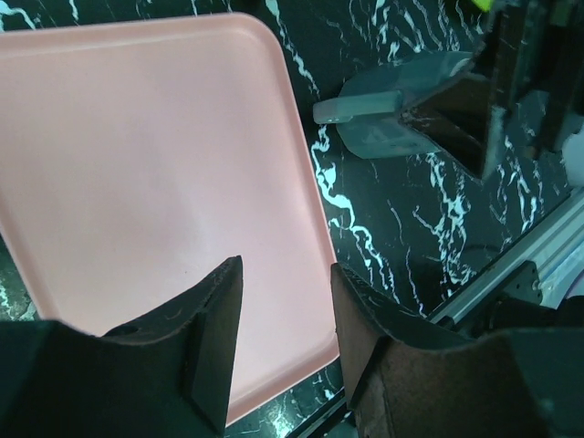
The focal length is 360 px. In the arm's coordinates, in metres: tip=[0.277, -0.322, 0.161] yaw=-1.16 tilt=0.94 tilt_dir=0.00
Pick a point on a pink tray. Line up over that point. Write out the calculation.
Pink tray: at (155, 160)
Going straight down, the gripper lands at: (199, 241)
Offset right in the image: about -0.033 m
Offset up in the image: about 0.060 m
Image right, in the arm's axes = (cos(yaw), sin(yaw)) = (cos(-1.16), sin(-1.16)) = (0.399, -0.917)
Image up, in the arm's axes = (-sin(yaw), cos(yaw)) = (0.917, 0.399)
Move = offset right * image right + offset up * image up = -0.033 * (0.399, -0.917) + 0.060 * (0.917, 0.399) = (0.042, 0.054) m
Target = tip + move = (0.277, -0.322) + (0.042, 0.054) = (0.319, -0.268) m
Distance to move = sqrt(0.042^2 + 0.054^2) = 0.068 m
Lined up already (within 0.02 m)? 0.068 >= 0.02, so no
